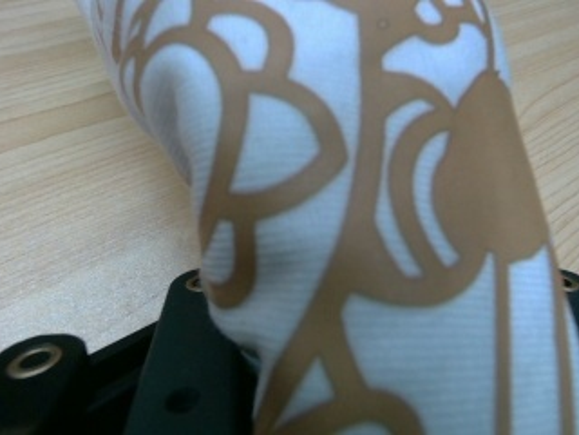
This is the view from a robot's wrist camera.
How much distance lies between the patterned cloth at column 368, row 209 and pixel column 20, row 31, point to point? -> 7.2 inches.
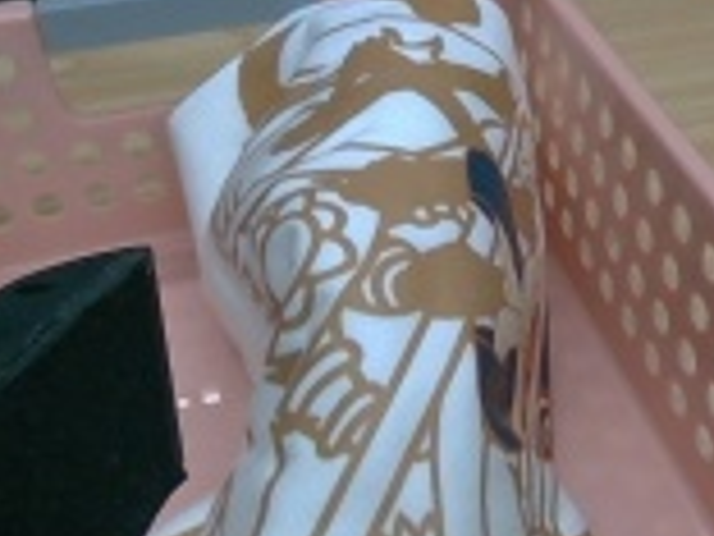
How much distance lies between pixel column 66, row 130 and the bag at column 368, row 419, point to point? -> 7.1 inches.
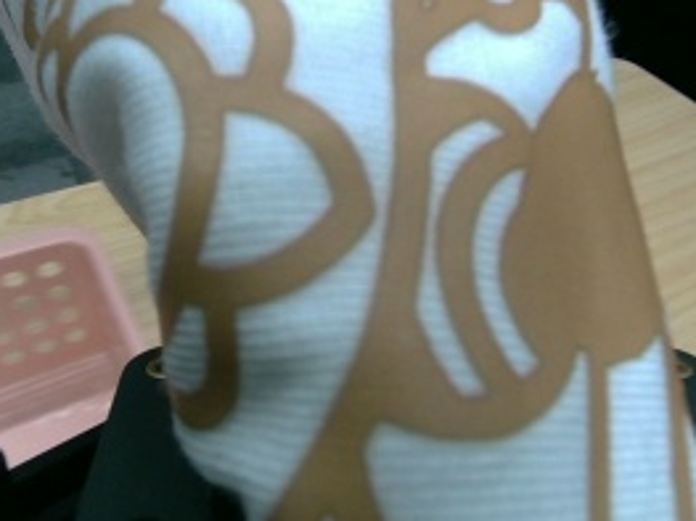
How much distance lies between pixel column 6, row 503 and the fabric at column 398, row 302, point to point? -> 2.1 inches.
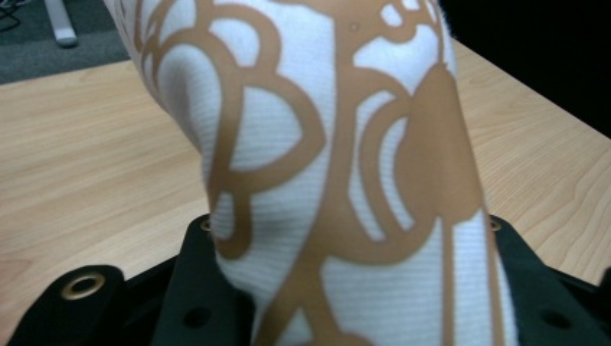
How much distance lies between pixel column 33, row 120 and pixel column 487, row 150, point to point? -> 16.4 inches.
